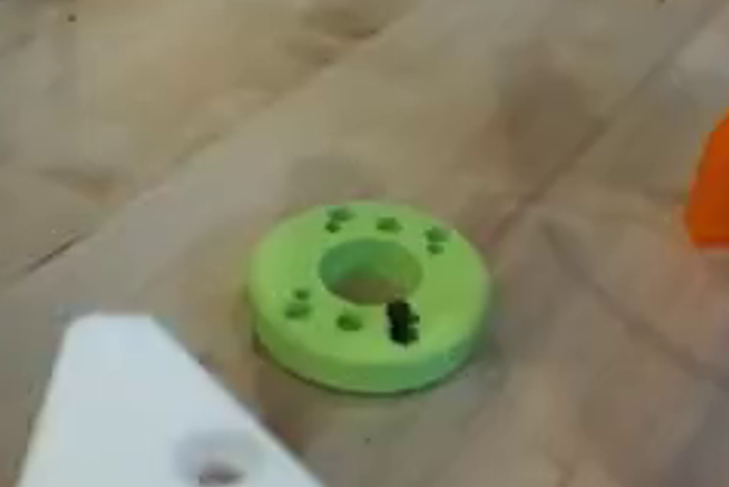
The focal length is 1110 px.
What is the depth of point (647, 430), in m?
0.381
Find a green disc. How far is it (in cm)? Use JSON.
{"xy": [366, 274], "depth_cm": 42.7}
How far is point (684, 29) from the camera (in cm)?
62.3
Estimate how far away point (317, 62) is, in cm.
56.8
